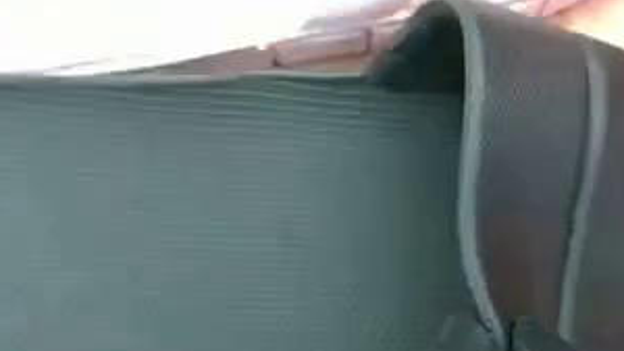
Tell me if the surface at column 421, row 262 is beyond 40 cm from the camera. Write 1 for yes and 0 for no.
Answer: 0
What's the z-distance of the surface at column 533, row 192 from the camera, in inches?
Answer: 5.1 in
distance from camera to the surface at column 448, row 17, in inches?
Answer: 5.8 in
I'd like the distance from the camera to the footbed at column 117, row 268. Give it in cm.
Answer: 16.8 cm
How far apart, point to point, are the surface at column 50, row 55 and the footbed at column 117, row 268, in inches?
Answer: 2.4 in
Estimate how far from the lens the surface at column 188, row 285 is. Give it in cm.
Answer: 16.7 cm
